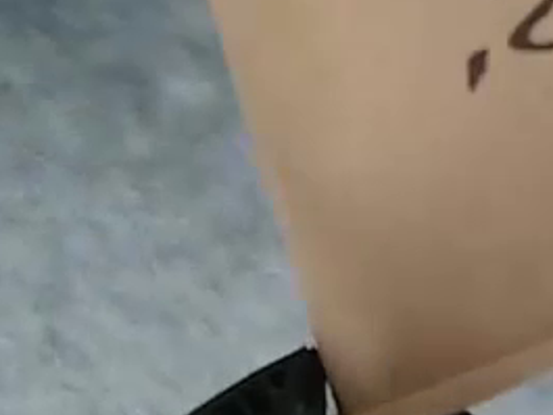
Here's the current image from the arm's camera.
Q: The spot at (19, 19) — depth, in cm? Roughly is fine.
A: approximately 22 centimeters
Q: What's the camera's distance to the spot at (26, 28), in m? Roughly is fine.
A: approximately 0.22 meters
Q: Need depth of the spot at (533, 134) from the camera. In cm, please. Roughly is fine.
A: approximately 10 centimeters
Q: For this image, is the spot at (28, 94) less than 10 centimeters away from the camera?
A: no
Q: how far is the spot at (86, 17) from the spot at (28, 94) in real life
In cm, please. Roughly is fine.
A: approximately 2 centimeters
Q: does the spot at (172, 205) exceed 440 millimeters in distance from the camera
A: no
